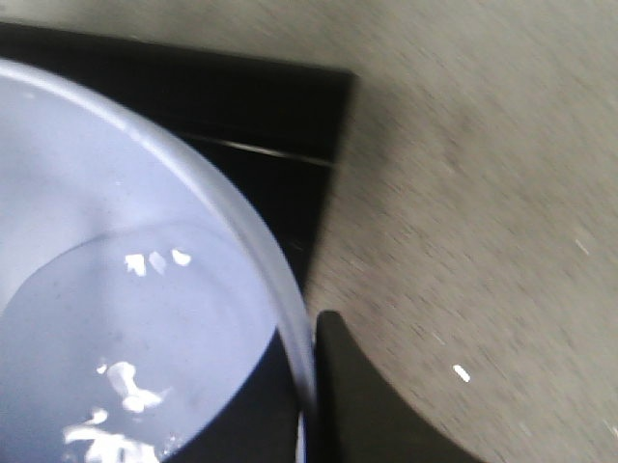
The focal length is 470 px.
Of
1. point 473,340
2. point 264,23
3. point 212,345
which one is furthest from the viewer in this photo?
point 264,23

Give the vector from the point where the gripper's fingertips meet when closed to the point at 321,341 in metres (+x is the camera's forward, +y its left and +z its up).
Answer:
(-0.019, -0.001, 0.007)

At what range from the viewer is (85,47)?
1.281ft

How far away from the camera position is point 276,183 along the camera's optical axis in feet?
1.088

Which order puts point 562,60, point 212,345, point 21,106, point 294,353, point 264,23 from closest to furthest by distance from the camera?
1. point 294,353
2. point 21,106
3. point 212,345
4. point 562,60
5. point 264,23

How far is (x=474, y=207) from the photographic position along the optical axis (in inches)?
11.76

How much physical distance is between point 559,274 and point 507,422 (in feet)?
0.297

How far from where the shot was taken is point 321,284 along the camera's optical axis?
1.013 feet

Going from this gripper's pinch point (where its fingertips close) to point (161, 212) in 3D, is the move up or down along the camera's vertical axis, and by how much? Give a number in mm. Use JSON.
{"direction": "up", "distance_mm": 34}

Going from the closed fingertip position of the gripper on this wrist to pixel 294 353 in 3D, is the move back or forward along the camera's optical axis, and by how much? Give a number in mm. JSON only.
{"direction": "back", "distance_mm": 25}

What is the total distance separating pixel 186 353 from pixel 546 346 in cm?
21.7

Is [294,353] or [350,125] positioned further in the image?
[350,125]

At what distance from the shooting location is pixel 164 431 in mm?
143

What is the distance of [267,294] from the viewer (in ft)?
0.378

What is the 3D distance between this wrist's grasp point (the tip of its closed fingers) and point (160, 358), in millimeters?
55

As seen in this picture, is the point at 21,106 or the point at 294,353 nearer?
the point at 294,353

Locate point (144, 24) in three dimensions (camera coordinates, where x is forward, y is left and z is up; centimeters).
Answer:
(38.8, 13.7, 16.0)

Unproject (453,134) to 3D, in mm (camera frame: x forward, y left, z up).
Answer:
(312, -93, 57)

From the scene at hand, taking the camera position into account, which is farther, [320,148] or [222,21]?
[222,21]

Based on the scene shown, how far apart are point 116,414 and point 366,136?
0.235m

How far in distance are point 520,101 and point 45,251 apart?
0.925ft

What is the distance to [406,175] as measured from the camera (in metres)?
0.313

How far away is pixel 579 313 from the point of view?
274 millimetres

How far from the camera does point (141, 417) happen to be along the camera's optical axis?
0.145 meters

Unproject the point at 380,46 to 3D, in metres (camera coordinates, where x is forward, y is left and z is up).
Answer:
(0.335, -0.048, 0.123)

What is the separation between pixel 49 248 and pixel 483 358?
0.232 meters

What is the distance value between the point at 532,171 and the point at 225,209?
0.242 meters
